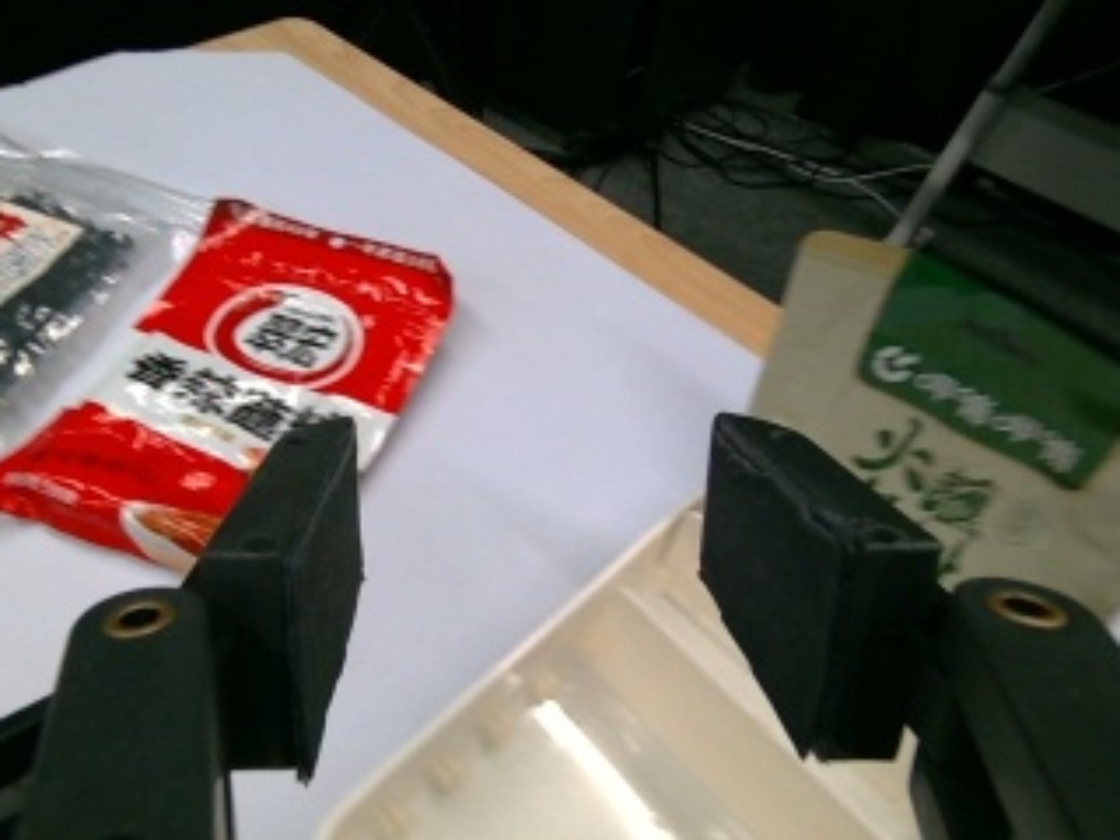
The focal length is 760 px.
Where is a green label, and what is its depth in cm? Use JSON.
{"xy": [971, 358], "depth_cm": 22.9}
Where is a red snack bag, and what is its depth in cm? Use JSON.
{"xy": [288, 330], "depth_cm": 40.8}
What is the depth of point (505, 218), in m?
0.50
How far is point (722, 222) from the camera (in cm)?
168.2
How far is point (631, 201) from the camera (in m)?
1.69
